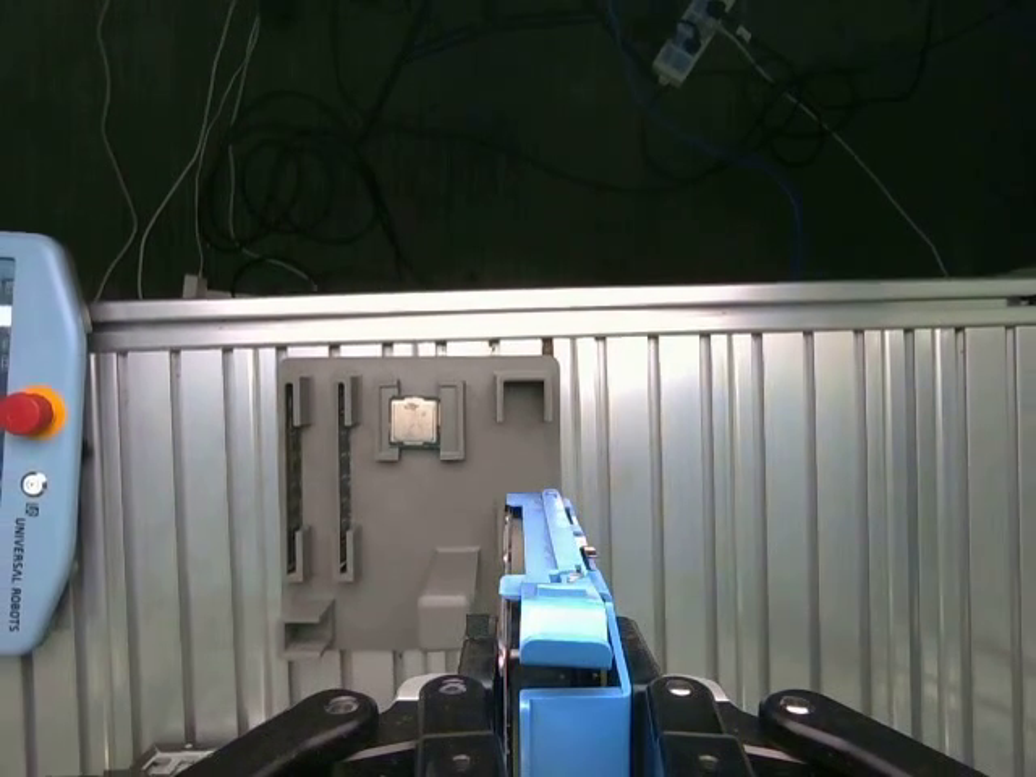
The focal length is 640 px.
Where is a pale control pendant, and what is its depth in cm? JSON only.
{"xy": [34, 533], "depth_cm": 44.0}
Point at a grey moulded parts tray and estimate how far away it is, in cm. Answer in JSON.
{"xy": [484, 488], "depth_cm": 47.4}
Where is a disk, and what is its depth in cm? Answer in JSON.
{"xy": [557, 622], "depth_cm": 12.3}
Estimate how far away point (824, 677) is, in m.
0.490
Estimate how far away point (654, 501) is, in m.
0.486
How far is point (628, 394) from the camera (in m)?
0.485
